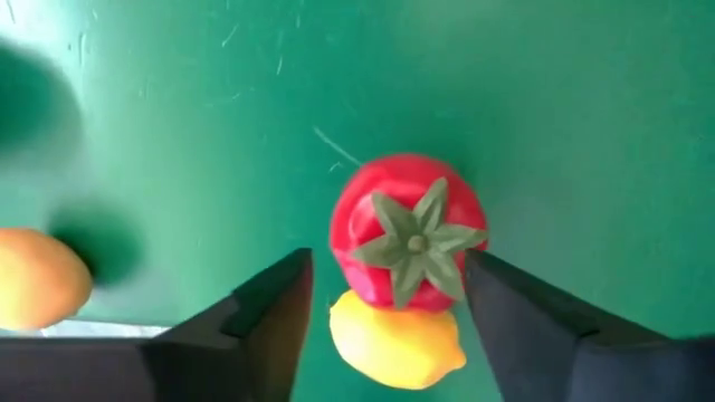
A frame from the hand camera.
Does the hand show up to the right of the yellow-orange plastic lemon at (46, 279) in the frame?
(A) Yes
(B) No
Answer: (A) Yes
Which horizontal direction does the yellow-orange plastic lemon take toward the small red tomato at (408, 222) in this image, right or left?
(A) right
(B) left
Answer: (A) right
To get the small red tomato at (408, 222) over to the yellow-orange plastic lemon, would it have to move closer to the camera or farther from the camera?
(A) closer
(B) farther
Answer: (B) farther
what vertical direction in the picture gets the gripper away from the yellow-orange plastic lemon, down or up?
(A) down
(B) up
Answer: (B) up
